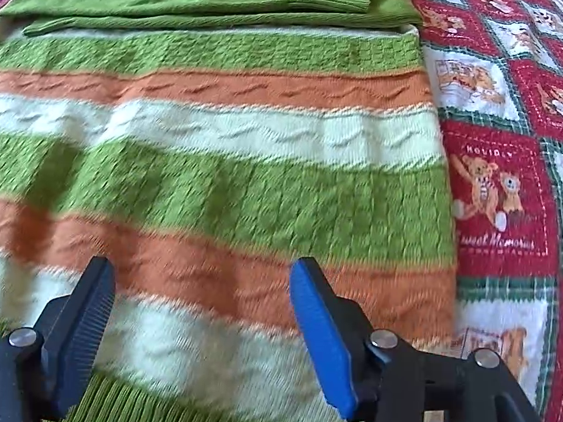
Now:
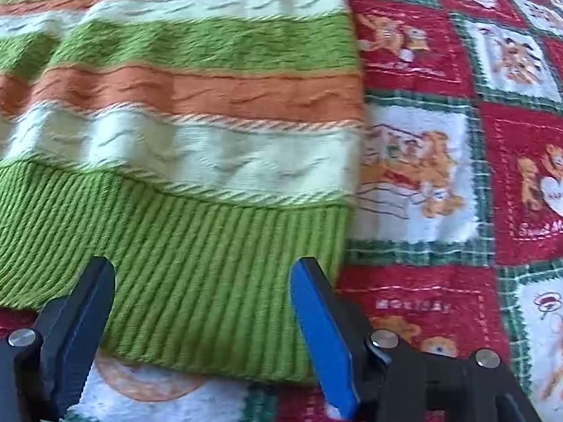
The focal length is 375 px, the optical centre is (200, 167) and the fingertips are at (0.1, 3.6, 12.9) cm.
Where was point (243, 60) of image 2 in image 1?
[324, 241]
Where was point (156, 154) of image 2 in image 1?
[217, 375]
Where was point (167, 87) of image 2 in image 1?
[229, 277]
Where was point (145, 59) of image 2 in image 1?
[200, 229]
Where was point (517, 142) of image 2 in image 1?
out of view
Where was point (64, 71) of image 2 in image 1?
[93, 226]
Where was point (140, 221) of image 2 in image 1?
out of view
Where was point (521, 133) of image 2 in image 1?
out of view
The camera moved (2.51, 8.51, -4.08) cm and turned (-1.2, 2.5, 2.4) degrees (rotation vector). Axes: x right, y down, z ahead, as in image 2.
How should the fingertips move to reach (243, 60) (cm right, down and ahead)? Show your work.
Match in image 1: (324, 241)
Lens distortion: small
With the camera's turn undone = (324, 241) rotated by (1.2, -2.5, -2.4) degrees = (308, 227)
Shift in y = 227 - 60 = 167 px
Pixels from centre = 227 - 167 = 60 px
Depth = (focal length × move down - pixels from centre × move ahead) / shift = (375 × 8.51 - 60 × (-4.08)) / 167 = (3191.25 - (-244.8)) / 167 = 3436.05 / 167 = 20.6 cm
Right of the camera ≈ 2.4 cm
Down from the camera ≈ -6.1 cm
Offset = (right, down, depth) - fingertips = (2.4, -6.1, 20.6) - (0.1, 3.6, 12.9) = (2.3, -9.7, 7.7) cm
Would closing now pinch that exact spot? no
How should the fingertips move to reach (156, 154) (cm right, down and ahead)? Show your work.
Match in image 1: (217, 375)
Lens distortion: too large to triangulate
Depth ≈ 17.3 cm
Right of the camera = (x - centre x) × depth / focal length = (156 - 200) × 17.3 / 375 = -2.0 cm
Down from the camera = (y - centre y) × depth / focal length = (154 - 167) × 17.3 / 375 = -0.6 cm
Offset = (right, down, depth) - fingertips = (-2.0, -0.6, 17.3) - (0.1, 3.6, 12.9) = (-2.1, -4.2, 4.4) cm
Would closing now pinch that exact spot? no
